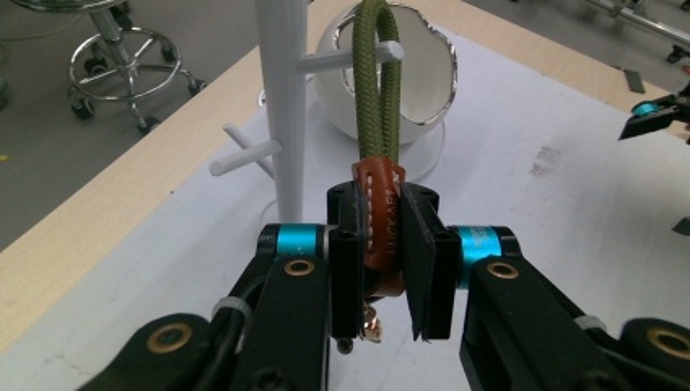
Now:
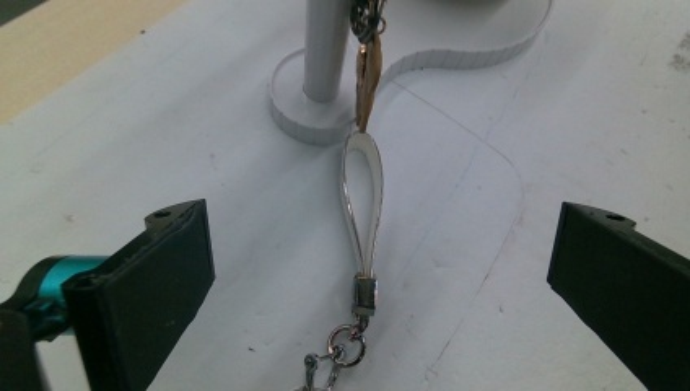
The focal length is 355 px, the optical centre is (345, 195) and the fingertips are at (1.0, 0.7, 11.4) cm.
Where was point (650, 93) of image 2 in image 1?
[516, 196]
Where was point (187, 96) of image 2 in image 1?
[205, 237]
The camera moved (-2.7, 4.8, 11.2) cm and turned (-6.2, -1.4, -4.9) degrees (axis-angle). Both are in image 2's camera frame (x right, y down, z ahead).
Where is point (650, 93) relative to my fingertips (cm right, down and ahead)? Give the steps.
In image 1: (516, 196)
Lens distortion: small
Corrected for the turn = (516, 196) rotated by (6.2, 1.4, 4.9) degrees = (528, 173)
Shift in x = 528 - 650 = -122 px
Pixels from centre = 528 - 345 = 183 px
Depth = (focal length × move right - pixels from centre × move ahead) / shift = (355 × (-2.7) - 183 × 11.2) / (-122) = (-958.5 - 2049.6) / (-122) = -3008.1 / (-122) = 24.7 cm
Right of the camera ≈ 21.5 cm
Down from the camera ≈ -7.2 cm
Offset = (right, down, depth) - fingertips = (21.5, -7.2, 24.7) - (1.0, 0.7, 11.4) = (20.5, -7.9, 13.3) cm
Between the fingers? no
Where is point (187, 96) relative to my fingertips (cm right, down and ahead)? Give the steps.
In image 1: (205, 237)
Lens distortion: small
Corrected for the turn = (205, 237) rotated by (6.2, 1.4, 4.9) degrees = (214, 187)
Shift in y = 187 - 96 = 91 px
Pixels from centre = 187 - 195 = -8 px
Depth = (focal length × move down - pixels from centre × move ahead) / shift = (355 × 4.8 - (-8) × 11.2) / 91 = (1704 - (-89.6)) / 91 = 1793.6 / 91 = 19.7 cm
Right of the camera = (x - centre x) × depth / focal length = (187 - 345) × 19.7 / 355 = -8.8 cm
Down from the camera = (y - centre y) × depth / focal length = (96 - 195) × 19.7 / 355 = -5.5 cm
Offset = (right, down, depth) - fingertips = (-8.8, -5.5, 19.7) - (1.0, 0.7, 11.4) = (-9.8, -6.2, 8.3) cm
Between the fingers? no
